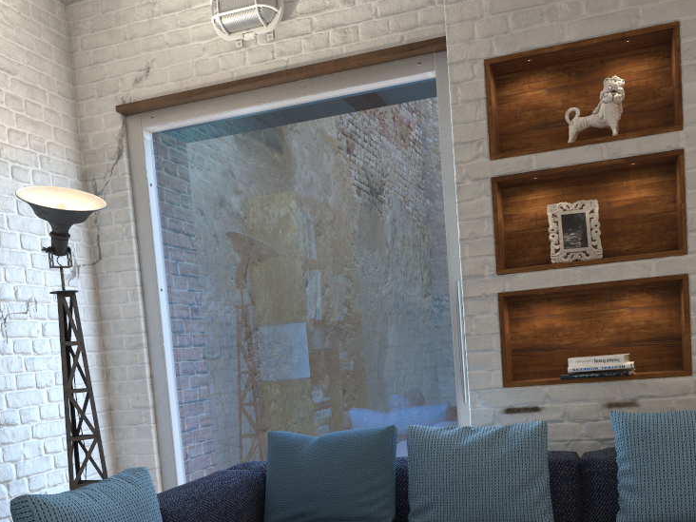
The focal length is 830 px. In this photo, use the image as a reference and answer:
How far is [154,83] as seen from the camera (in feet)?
13.3

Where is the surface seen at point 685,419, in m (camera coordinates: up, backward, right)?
(-0.52, -2.74, 1.12)

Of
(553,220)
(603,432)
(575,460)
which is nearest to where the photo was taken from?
(575,460)

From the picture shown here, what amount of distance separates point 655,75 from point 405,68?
3.23 feet

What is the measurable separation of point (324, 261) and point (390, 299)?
0.35 m

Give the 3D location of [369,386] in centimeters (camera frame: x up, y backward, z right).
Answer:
(-56, -372, 10)

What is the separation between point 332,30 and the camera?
3.80 metres

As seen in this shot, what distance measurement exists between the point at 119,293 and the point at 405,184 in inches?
57.5

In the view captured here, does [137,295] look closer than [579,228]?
No

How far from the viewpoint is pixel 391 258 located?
12.3 ft

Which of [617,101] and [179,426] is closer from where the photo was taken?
[617,101]

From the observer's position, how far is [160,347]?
3986 millimetres

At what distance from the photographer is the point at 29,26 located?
3.92m

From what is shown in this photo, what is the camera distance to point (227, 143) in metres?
4.02

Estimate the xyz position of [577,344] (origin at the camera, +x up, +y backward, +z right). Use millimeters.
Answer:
(-336, -3372, 922)

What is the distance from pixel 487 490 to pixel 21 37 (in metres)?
2.79

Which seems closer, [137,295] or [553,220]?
[553,220]

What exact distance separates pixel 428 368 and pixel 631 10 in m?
1.53

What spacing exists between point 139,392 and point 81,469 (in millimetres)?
851

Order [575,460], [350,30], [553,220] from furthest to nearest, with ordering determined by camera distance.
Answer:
[350,30]
[553,220]
[575,460]

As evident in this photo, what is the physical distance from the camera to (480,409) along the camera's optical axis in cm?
329

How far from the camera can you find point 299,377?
3.83 metres

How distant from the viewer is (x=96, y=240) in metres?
4.09
